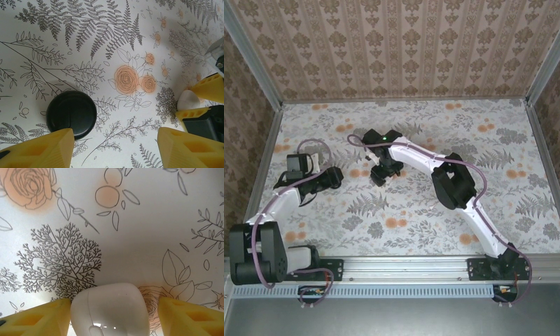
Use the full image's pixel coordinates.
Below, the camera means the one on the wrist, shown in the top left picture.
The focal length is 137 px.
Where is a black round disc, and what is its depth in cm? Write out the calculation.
Location: (71, 114)
Endpoints: (48, 106), (95, 121)
Span in pixels = √((95 − 48)² + (121 − 106)²) = 49 px
Real span ≈ 4.8 cm
Distance = focal length × real span / span in pixels = 137 × 4.8 / 49 = 13.4 cm
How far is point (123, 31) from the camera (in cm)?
19.2
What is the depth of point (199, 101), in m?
0.23
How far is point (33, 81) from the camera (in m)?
0.13
